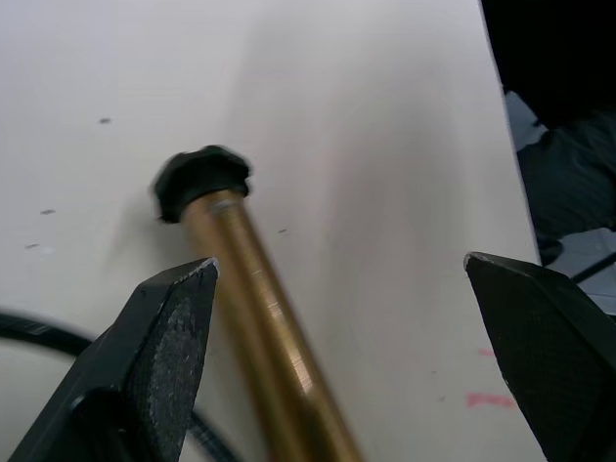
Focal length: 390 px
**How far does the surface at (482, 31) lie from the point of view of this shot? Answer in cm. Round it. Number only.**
31

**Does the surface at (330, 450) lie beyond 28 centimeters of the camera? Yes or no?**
No

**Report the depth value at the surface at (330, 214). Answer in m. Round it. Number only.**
0.20

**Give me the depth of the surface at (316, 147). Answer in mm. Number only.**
224

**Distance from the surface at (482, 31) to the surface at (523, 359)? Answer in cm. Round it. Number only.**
31

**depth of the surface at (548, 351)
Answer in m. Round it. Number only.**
0.07

